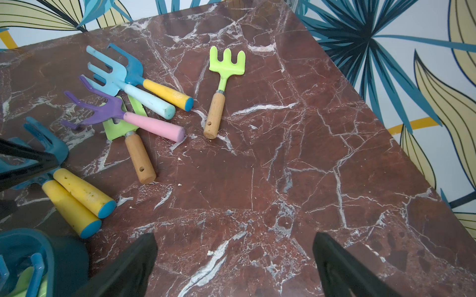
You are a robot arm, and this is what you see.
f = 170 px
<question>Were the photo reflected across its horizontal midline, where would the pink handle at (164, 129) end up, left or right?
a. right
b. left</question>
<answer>b. left</answer>
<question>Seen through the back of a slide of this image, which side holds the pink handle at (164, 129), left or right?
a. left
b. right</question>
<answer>b. right</answer>
